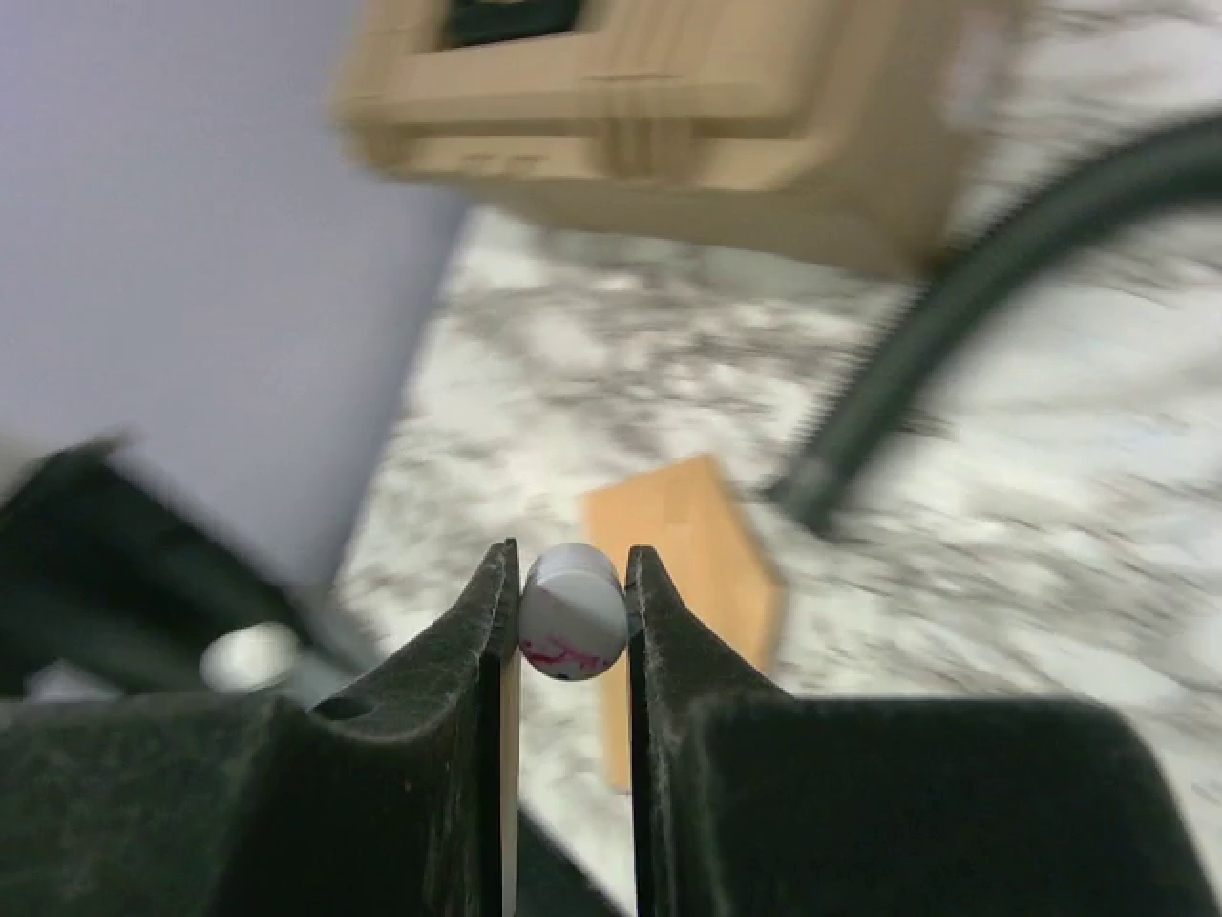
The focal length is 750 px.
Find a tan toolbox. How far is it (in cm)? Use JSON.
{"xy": [799, 128], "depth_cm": 30.5}
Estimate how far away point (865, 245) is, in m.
0.419
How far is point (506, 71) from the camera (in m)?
0.411
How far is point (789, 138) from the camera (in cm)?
31.2
